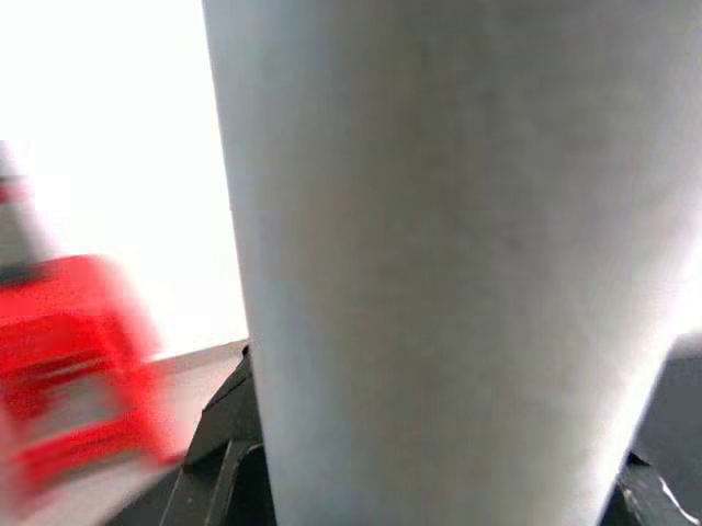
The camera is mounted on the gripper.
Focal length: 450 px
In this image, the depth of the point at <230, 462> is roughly 61 millimetres.
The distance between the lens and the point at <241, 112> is 46 millimetres.
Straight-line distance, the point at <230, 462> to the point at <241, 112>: 46 millimetres.
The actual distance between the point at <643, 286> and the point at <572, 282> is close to 9 millimetres.
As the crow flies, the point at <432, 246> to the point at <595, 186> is 16 millimetres.
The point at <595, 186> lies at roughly 41 millimetres from the camera.
